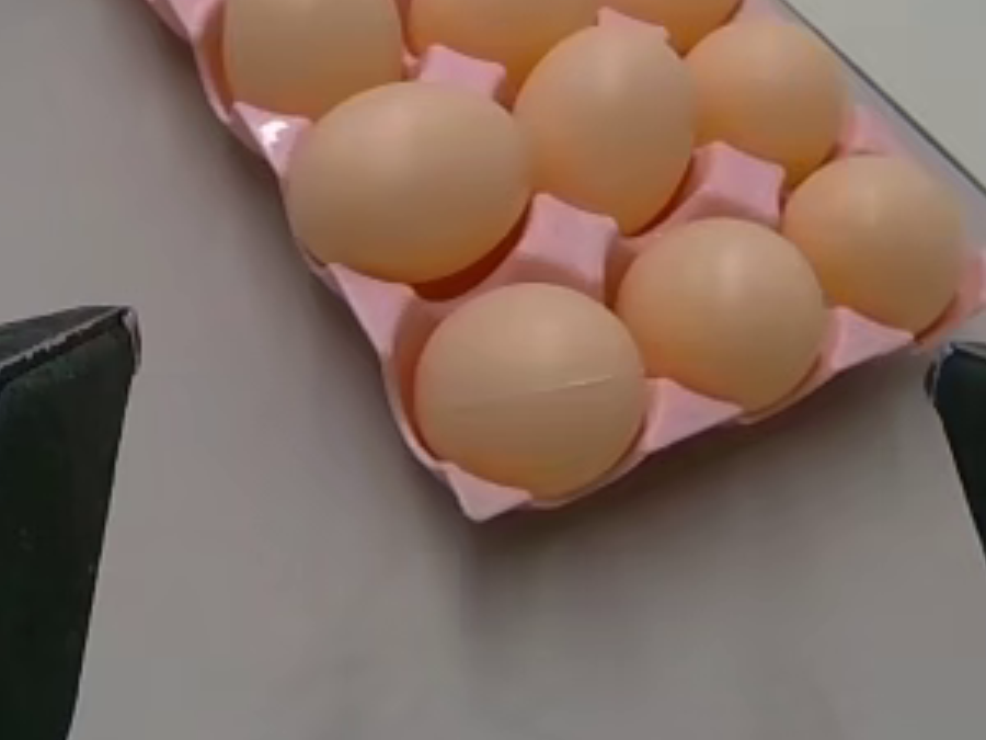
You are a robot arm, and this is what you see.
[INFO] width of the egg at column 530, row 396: 4 cm
